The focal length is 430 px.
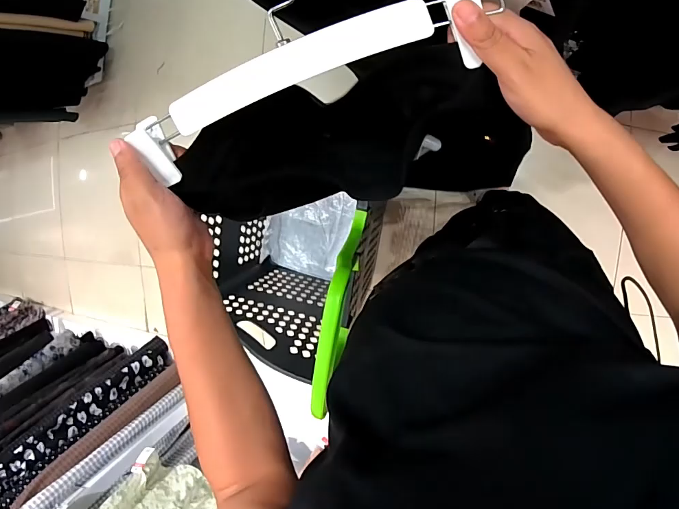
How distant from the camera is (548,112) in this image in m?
0.240

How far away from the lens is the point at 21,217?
1958 millimetres

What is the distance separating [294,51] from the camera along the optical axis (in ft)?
0.887

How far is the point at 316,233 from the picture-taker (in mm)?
1292

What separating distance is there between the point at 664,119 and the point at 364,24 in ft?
3.639

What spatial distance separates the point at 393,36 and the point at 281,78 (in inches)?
3.24

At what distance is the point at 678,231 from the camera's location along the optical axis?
23.5 cm

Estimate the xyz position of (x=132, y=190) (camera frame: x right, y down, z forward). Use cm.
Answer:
(-15.6, -5.0, 28.9)

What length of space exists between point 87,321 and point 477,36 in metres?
2.138

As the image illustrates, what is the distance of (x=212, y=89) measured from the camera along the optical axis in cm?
28.6

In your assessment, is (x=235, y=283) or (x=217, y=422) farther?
(x=235, y=283)

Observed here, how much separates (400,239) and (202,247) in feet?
3.340

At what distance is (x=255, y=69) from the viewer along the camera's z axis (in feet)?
0.912

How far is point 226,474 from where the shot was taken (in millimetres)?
328

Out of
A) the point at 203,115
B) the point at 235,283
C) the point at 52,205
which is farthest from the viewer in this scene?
the point at 52,205

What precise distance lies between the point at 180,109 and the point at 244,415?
25.3 centimetres

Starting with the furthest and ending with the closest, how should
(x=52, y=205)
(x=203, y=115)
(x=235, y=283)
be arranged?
(x=52, y=205) → (x=235, y=283) → (x=203, y=115)

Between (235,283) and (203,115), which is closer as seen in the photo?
(203,115)

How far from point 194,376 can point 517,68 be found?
13.06 inches

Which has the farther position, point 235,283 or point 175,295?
point 235,283

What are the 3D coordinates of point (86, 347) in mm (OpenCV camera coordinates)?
(-1069, 365, 1511)

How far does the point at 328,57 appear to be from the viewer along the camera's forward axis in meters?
0.270

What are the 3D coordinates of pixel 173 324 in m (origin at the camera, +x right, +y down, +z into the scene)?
(-0.137, 0.055, 0.325)
